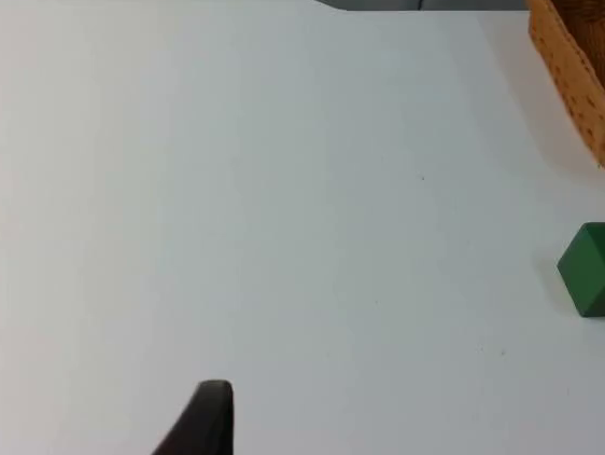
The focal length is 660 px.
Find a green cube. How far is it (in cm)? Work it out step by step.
Pixel: (581, 263)
Opposite edges: (581, 226), (581, 315)
Apparent size = 315 - 226 = 89 px
True size ~ 6.5 cm
Distance from the camera = focal length * true size / apparent size = 660 * 6.5 / 89 = 48.2 cm
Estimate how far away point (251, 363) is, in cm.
45.0
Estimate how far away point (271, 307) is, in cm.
48.0
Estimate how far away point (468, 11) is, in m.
0.84
